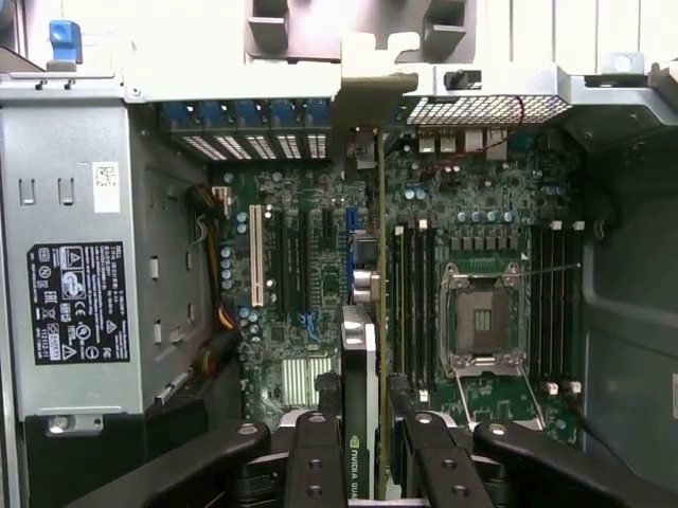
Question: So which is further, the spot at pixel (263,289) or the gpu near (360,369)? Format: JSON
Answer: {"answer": "spot at pixel (263,289)"}

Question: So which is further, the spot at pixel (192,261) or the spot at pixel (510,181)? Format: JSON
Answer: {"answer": "spot at pixel (510,181)"}

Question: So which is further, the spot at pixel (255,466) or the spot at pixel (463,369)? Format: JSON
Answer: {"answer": "spot at pixel (463,369)"}

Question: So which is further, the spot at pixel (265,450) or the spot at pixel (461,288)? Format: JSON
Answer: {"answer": "spot at pixel (461,288)"}

